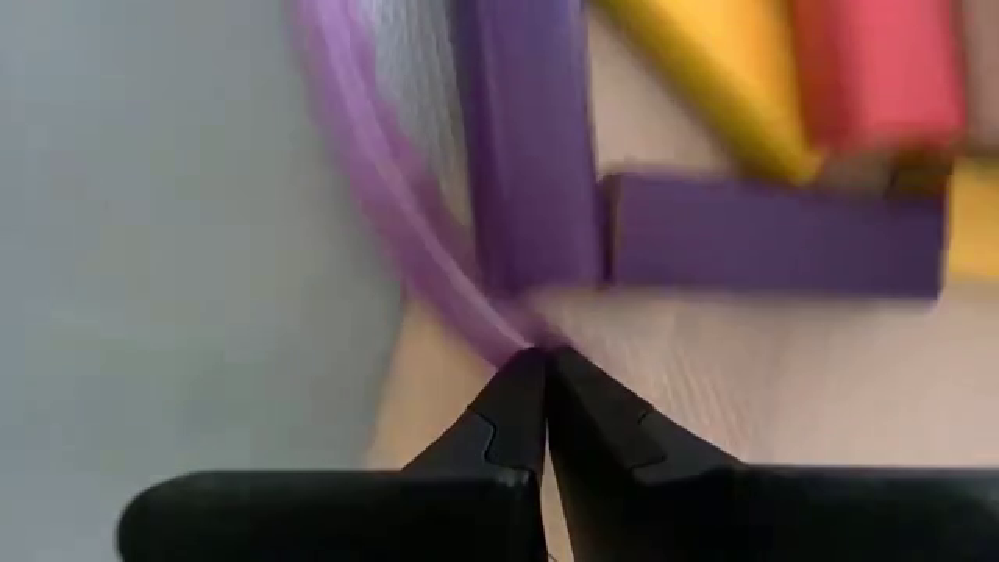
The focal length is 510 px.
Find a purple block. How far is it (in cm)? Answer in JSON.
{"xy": [726, 234], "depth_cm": 10.5}
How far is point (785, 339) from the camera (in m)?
0.12
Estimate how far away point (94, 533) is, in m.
0.09
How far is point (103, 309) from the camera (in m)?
0.10
